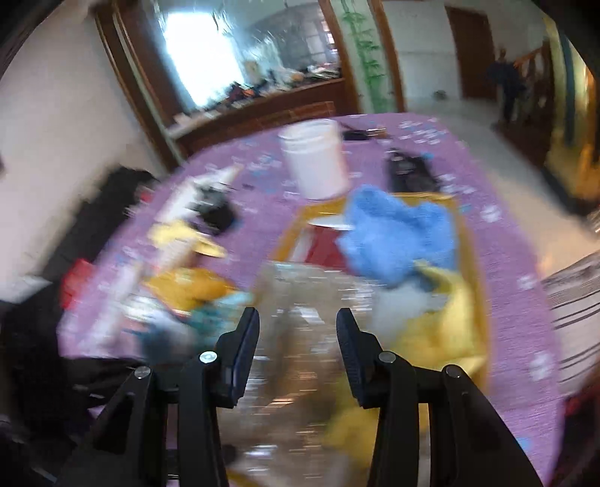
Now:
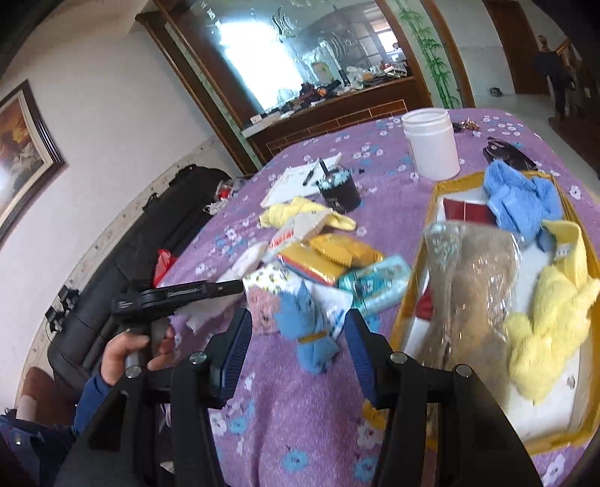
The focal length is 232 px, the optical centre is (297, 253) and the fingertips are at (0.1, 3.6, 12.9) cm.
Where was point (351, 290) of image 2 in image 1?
[198, 326]
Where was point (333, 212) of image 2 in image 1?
[201, 239]
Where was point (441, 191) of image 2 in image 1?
[306, 216]
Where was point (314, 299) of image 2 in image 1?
[167, 333]
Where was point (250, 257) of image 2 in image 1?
[127, 281]
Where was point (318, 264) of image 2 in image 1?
[174, 296]
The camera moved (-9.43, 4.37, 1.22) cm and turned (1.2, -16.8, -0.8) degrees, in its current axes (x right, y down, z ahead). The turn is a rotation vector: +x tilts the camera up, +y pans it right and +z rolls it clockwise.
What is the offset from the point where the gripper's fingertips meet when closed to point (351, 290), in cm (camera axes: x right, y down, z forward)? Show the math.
In image 1: (198, 326)
Lens distortion: too large to triangulate
Depth: about 23.6 cm
Right of the camera: about 5.7 cm
Down from the camera: about 3.9 cm
Offset = (right, down, depth) - fingertips = (5.7, 3.9, 23.6) - (0.1, 3.6, 12.9) = (5.6, 0.3, 10.7) cm
Would the fingertips close on that exact spot? no
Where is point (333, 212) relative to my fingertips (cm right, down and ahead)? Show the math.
In image 1: (201, 239)
Lens distortion: too large to triangulate
Depth: about 33.4 cm
Right of the camera: about 5.3 cm
Down from the camera: about -6.0 cm
Offset = (right, down, depth) - fingertips = (5.3, -6.0, 33.4) - (0.1, 3.6, 12.9) = (5.2, -9.6, 20.5) cm
Would the fingertips close on that exact spot? no
